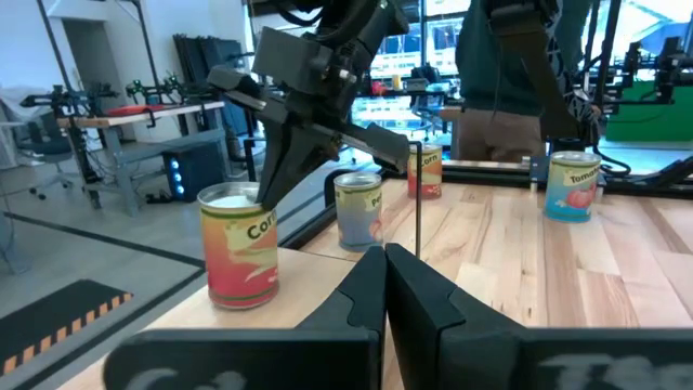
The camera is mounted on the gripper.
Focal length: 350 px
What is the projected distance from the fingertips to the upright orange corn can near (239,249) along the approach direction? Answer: 19.0 centimetres.
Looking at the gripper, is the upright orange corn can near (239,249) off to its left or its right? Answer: Left.
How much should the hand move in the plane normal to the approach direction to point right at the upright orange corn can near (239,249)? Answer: Left 11.2 centimetres; down 9.9 centimetres.
